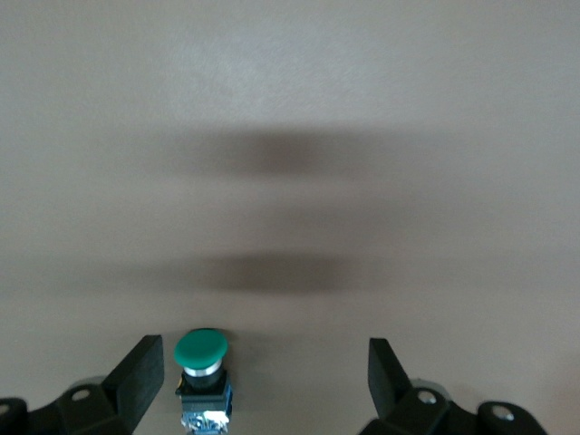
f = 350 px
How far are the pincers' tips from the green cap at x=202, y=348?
4.5 inches
